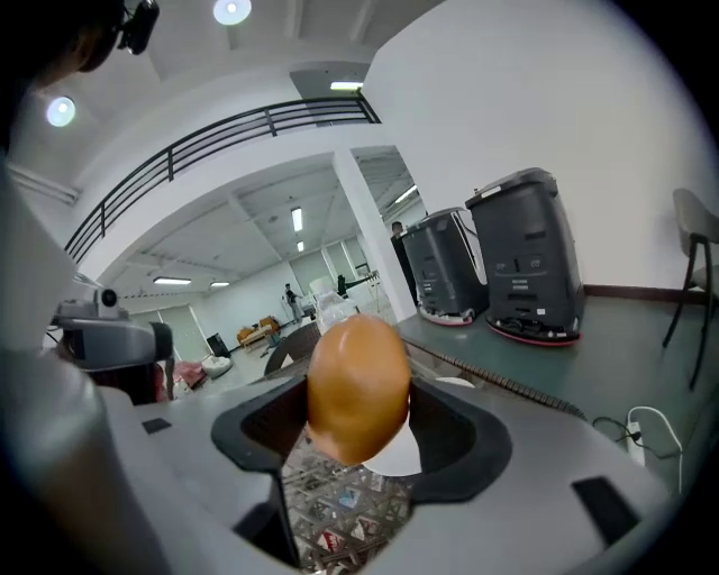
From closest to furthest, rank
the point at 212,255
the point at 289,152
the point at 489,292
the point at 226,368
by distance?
the point at 489,292, the point at 289,152, the point at 212,255, the point at 226,368

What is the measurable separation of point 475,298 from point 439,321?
401mm

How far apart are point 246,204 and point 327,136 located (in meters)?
1.594

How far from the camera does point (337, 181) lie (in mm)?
2774

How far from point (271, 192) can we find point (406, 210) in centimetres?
478.7

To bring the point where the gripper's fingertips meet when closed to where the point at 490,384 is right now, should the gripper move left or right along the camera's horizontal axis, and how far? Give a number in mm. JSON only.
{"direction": "right", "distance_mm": 210}

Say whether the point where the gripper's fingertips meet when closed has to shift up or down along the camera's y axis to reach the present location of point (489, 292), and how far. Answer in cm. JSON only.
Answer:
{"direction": "up", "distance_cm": 5.7}

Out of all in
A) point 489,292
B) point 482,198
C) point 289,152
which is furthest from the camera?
point 289,152

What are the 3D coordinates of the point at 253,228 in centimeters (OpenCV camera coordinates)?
(-196.8, -121.6, 277.8)

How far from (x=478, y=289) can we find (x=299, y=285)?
18.544 feet

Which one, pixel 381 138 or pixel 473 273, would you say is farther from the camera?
pixel 381 138

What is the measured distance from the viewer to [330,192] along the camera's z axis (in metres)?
3.060

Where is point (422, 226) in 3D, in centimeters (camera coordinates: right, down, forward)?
(54.4, -56.1, 131.5)

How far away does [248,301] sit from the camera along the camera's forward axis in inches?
214.33

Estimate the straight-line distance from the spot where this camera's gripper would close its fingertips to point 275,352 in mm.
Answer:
874

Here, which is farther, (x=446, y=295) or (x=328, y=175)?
(x=328, y=175)

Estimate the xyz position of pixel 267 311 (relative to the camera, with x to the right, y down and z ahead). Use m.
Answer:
(-3.261, 0.671, 5.695)

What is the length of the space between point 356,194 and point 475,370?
2.022m

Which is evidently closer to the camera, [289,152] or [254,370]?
[289,152]

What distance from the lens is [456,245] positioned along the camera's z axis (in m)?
1.309

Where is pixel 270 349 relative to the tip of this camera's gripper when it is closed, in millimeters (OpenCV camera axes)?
(-2386, 1493, 4086)

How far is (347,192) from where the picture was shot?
1.898 meters

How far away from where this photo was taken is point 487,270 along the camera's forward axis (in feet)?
3.248

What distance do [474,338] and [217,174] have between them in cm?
291.9

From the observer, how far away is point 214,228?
220.8cm

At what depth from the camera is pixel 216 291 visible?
16.432 ft

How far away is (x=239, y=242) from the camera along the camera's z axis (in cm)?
312.7
